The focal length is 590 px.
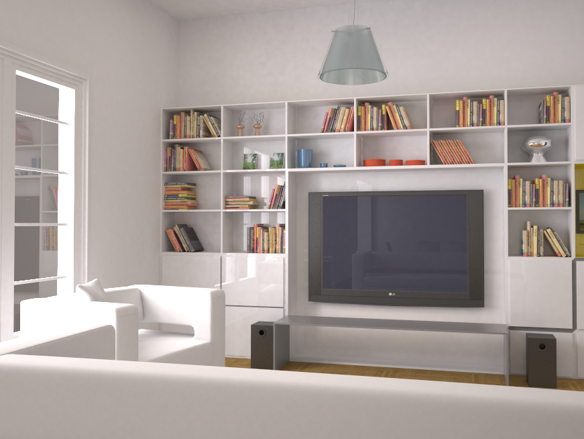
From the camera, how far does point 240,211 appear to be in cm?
601

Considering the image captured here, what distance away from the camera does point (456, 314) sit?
549 centimetres

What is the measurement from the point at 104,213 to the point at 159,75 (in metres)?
1.69

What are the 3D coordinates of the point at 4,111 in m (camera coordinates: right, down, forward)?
(-1.94, -0.73, 4.08)

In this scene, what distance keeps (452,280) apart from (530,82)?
1964 millimetres

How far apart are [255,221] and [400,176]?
1.53 m

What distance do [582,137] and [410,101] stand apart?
1553mm

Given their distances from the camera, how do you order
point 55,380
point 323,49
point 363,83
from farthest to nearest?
point 323,49 > point 363,83 > point 55,380

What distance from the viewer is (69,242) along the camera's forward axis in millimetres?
4798

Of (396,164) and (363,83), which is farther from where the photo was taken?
(396,164)

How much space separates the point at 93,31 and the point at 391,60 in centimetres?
274

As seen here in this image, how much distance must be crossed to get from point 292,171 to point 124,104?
5.42 ft

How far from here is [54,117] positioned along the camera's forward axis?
4635 mm

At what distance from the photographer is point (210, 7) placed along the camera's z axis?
6056mm

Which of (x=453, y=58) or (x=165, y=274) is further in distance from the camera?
(x=165, y=274)

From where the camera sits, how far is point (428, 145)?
209 inches

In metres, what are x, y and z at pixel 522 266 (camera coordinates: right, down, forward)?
(1.98, 0.40, 5.05)

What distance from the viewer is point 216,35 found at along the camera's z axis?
6323 mm

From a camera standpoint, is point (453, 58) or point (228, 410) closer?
point (228, 410)

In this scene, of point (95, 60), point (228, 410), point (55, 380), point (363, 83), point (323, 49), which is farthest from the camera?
point (323, 49)

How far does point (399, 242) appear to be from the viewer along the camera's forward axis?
5.58 metres

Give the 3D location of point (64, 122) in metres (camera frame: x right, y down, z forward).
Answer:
(-1.79, -0.76, 4.74)

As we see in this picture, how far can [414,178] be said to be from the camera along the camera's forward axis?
221 inches
